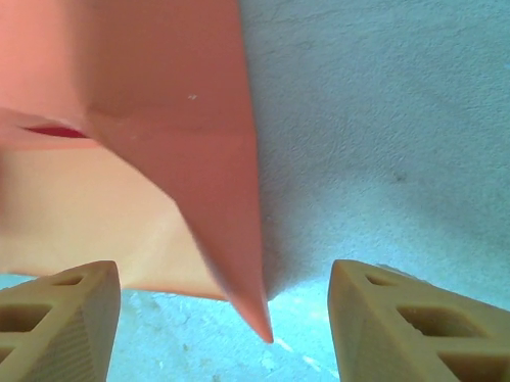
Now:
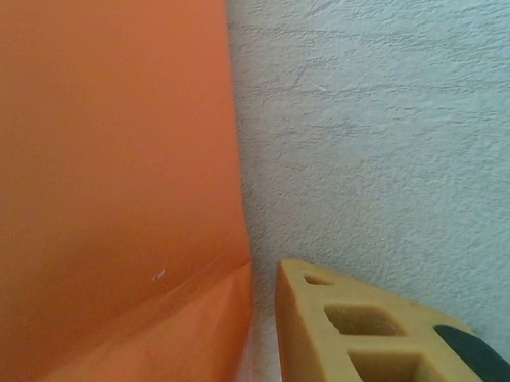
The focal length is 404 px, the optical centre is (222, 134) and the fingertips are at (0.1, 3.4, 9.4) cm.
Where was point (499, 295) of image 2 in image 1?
[413, 149]
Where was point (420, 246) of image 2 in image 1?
[361, 122]
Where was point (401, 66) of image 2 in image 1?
out of view
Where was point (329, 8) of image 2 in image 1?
out of view
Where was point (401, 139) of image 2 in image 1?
[345, 47]
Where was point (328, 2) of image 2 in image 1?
out of view
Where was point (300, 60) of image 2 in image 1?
out of view
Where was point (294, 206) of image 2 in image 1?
[275, 106]
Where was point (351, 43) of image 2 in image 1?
out of view
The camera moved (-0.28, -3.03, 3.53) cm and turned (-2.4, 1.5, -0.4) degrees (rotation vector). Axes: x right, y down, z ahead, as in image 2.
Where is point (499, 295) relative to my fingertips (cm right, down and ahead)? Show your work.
Same point in image 1: (413, 149)
Lens distortion: small
Without the rotation = (413, 149) rotated by (2.4, -1.5, 0.4) degrees = (400, 133)
Parallax in y = 133 - 295 = -162 px
Pixels from centre = 133 - 134 = -1 px
Depth = (focal length * move down - pixels from centre * move ahead) / parallax = (404 * (-3.03) - (-1) * 3.53) / (-162) = (-1224.12 - (-3.53)) / (-162) = -1220.59 / (-162) = 7.5 cm
Right of the camera = (x - centre x) * depth / focal length = (499 - 222) * 7.5 / 404 = 5.1 cm
Down from the camera = (y - centre y) * depth / focal length = (295 - 134) * 7.5 / 404 = 3.0 cm
Offset = (right, down, depth) - fingertips = (5.1, 3.0, 7.5) - (0.1, 3.4, 9.4) = (5.0, -0.4, -1.9) cm
Between the fingers? no
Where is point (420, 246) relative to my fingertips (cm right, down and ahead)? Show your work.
Same point in image 1: (361, 122)
Lens distortion: small
Without the rotation = (361, 122) rotated by (2.4, -1.5, 0.4) degrees = (350, 106)
Parallax in y = 106 - 246 = -140 px
Pixels from centre = 106 - 134 = -28 px
Depth = (focal length * move down - pixels from centre * move ahead) / parallax = (404 * (-3.03) - (-28) * 3.53) / (-140) = (-1224.12 - (-98.84)) / (-140) = -1125.28 / (-140) = 8.0 cm
Right of the camera = (x - centre x) * depth / focal length = (420 - 222) * 8.0 / 404 = 3.9 cm
Down from the camera = (y - centre y) * depth / focal length = (246 - 134) * 8.0 / 404 = 2.2 cm
Offset = (right, down, depth) - fingertips = (3.9, 2.2, 8.0) - (0.1, 3.4, 9.4) = (3.8, -1.2, -1.4) cm
Between the fingers? maybe
